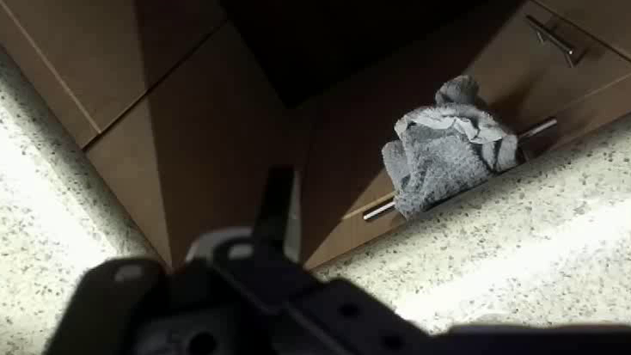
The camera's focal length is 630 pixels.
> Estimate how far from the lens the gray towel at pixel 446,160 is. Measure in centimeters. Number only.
57.7
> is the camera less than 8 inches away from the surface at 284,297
yep
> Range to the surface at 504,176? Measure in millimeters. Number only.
516
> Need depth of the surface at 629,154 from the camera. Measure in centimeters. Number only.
47.8
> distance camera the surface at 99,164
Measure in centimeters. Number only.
59.2
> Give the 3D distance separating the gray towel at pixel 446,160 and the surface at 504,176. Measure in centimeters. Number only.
7.2
